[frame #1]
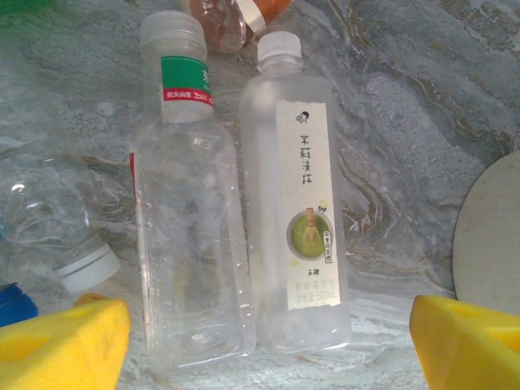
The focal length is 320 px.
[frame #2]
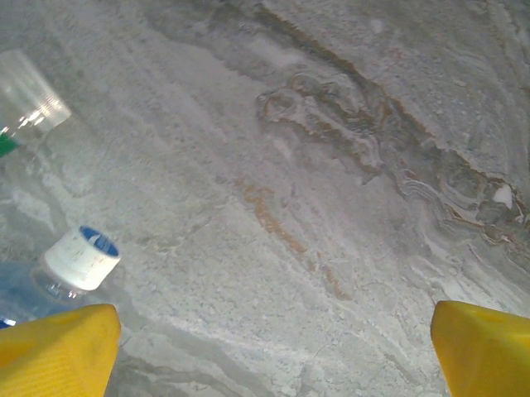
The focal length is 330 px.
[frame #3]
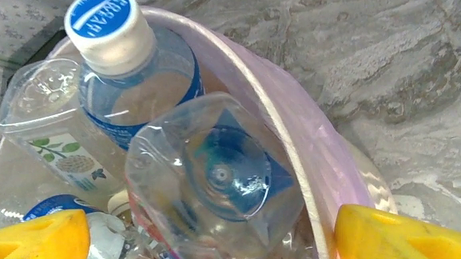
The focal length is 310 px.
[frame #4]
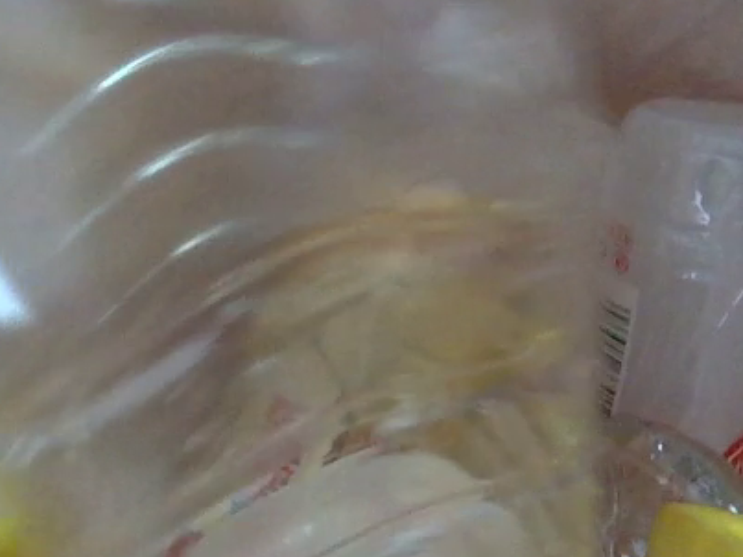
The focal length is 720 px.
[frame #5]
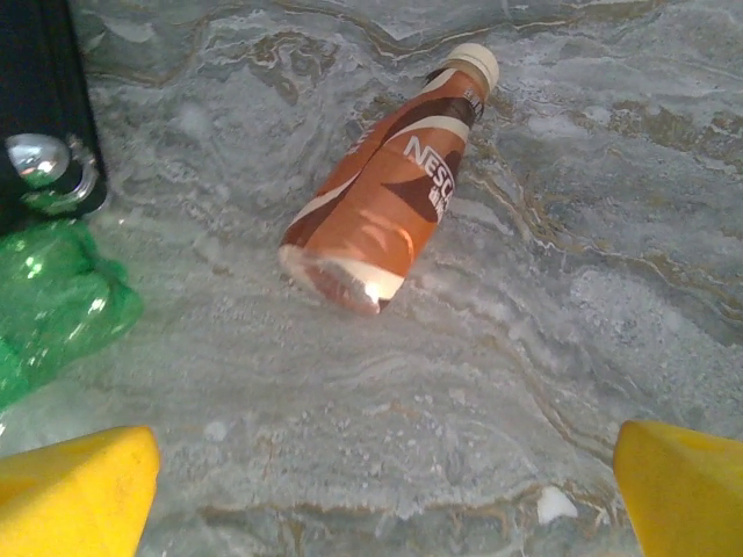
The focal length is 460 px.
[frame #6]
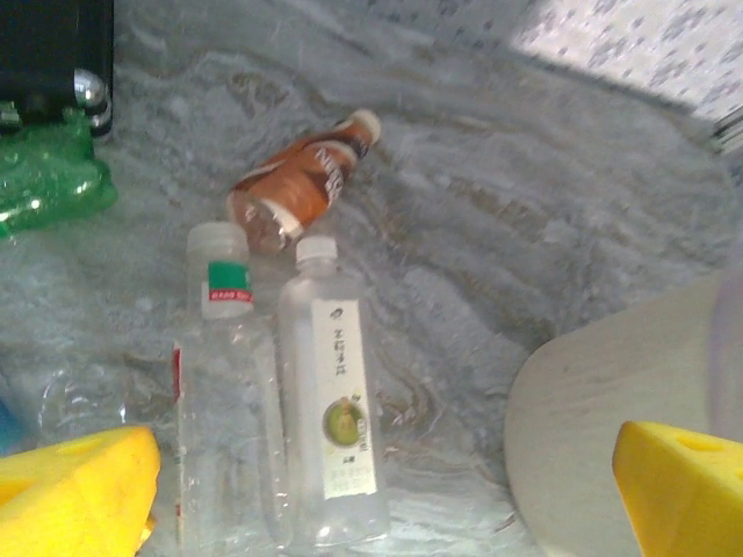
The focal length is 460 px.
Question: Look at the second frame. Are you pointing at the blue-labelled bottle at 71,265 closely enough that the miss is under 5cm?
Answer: No.

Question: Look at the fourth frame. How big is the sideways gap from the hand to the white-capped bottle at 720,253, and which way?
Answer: Close to 9.2cm right.

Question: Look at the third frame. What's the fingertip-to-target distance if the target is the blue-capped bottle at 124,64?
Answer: Roughly 7.1cm.

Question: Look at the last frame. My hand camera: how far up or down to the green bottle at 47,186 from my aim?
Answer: Offset is 0.4cm up.

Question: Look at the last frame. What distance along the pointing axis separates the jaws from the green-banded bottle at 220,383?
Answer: 15.8cm from the fingertips.

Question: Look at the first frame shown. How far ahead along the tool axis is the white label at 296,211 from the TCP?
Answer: 9.7cm or so.

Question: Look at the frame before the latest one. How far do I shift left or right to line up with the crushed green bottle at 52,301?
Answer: 14.0cm left, more or less.

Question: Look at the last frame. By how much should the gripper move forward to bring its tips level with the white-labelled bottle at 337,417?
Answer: About 15.0cm.

